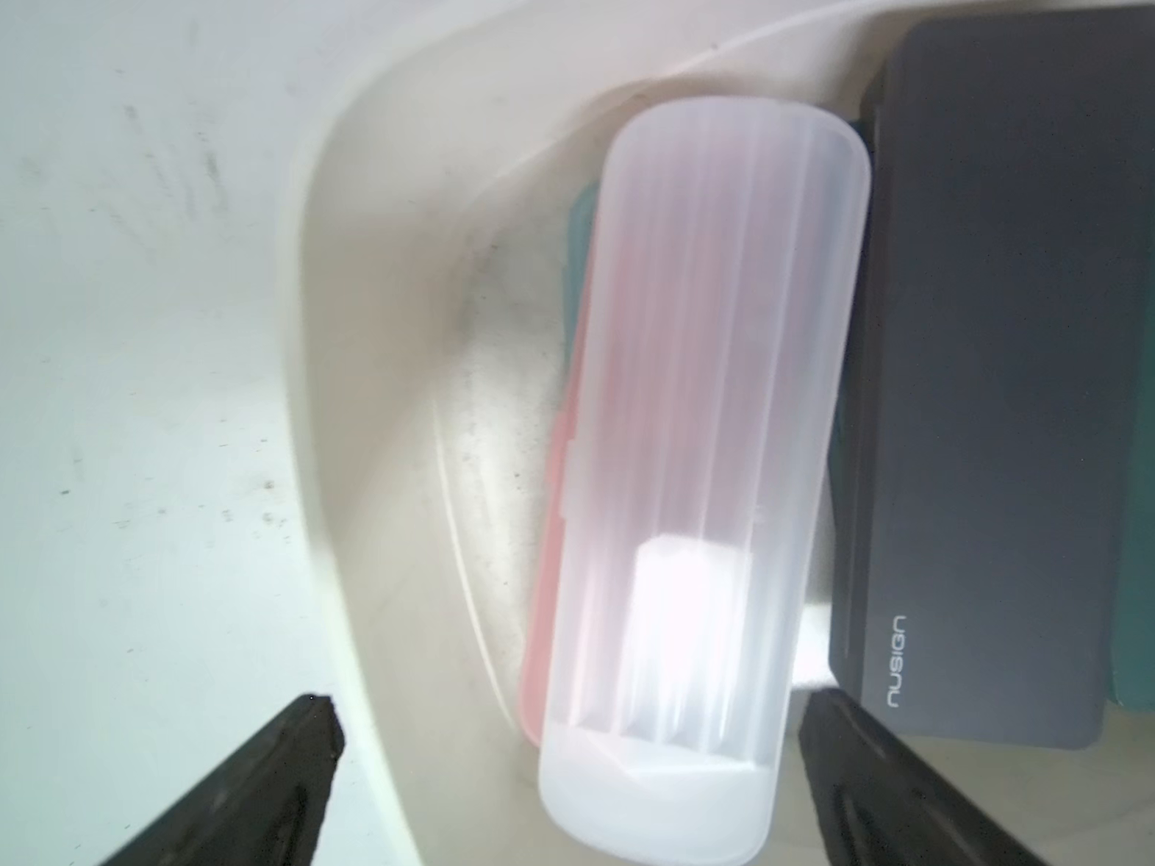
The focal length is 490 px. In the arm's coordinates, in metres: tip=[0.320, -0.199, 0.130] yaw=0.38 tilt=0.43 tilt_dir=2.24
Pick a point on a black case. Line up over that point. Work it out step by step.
Black case: at (1014, 108)
Spot straight below the gripper: (597, 604)
Offset right in the image ≈ 0.113 m
Offset up in the image ≈ 0.130 m
Image right, in the arm's axes = (cos(yaw), sin(yaw)) = (cos(0.38), sin(0.38)) = (0.929, 0.371)
Image up, in the arm's axes = (-sin(yaw), cos(yaw)) = (-0.371, 0.929)
Move = offset right × image right + offset up × image up = 0.113 × (0.929, 0.371) + 0.130 × (-0.371, 0.929) = (0.057, 0.163) m
Target = tip + move = (0.320, -0.199) + (0.057, 0.163) = (0.377, -0.036) m
Distance to move = √(0.057² + 0.163²) = 0.173 m
Already lined up (within 0.02 m)? 0.173 ≥ 0.02, so no
